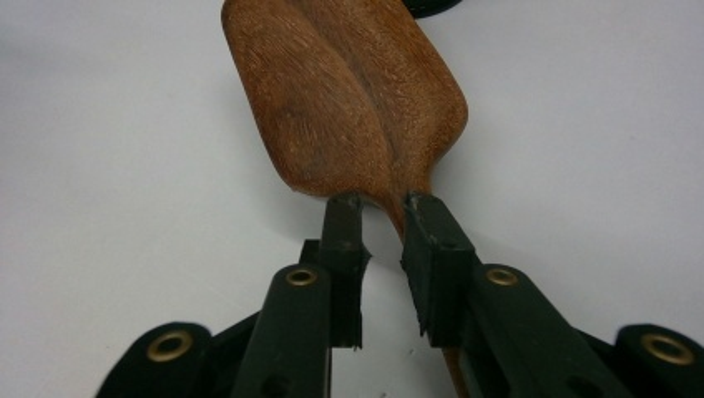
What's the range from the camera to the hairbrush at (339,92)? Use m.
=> That's 0.139 m.
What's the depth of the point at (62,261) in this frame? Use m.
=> 0.172 m or so.
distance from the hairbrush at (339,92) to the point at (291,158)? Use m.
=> Straight line: 0.032 m.
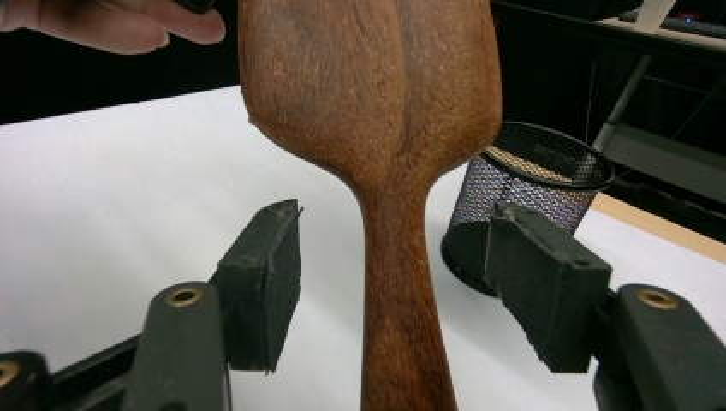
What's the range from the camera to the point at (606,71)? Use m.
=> That's 1.506 m.
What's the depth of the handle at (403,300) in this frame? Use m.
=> 0.097 m or so.
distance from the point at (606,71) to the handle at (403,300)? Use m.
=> Straight line: 1.813 m.
